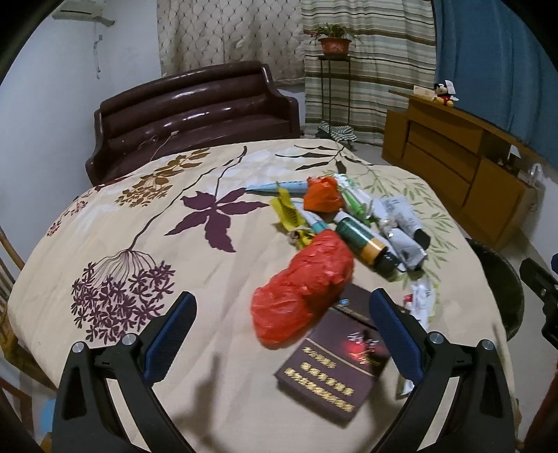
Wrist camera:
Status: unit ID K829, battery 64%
Operator: What is the distance between the camera and the white wrapper at column 420, row 300, in centimeters? Tell me briefly.
Robot: Its depth is about 13.6 centimeters.
Operator: What's the camera's distance to the dark maroon box at column 334, row 366, in centimeters? Tell me briefly.
Robot: About 10.7 centimeters from the camera.
Operator: Would the orange wad at column 322, row 197 be more than 10 centimeters from the camera in this shot? True or false?
Robot: True
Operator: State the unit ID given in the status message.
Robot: K829
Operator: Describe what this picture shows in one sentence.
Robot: Black gripper fingers reach toward a floral-patterned table holding a dark box, crumpled orange packaging, bottles and other small items, with a dark leather sofa and wooden furniture behind it.
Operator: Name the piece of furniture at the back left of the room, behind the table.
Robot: It is a dark brown leather-look sofa.
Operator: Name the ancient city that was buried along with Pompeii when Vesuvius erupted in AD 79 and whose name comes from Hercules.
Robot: Herculaneum
